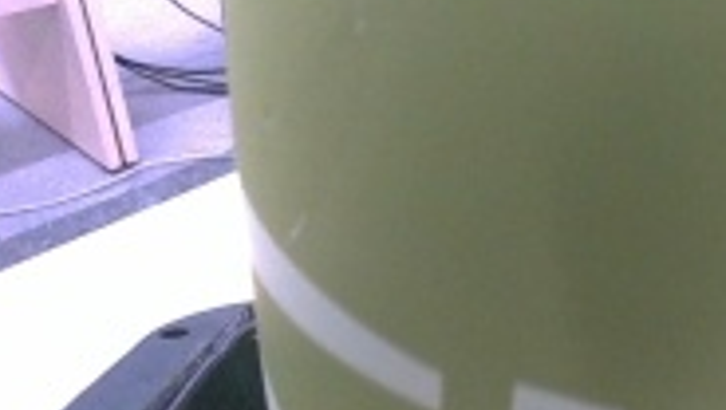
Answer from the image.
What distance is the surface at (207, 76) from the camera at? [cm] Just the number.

198.7

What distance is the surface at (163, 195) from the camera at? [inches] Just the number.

63.2

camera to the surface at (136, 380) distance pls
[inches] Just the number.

3.3

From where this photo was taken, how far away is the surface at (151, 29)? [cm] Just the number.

218.9

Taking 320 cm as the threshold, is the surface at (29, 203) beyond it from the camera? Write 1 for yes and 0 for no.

0

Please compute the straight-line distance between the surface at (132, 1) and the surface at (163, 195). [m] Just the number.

0.883

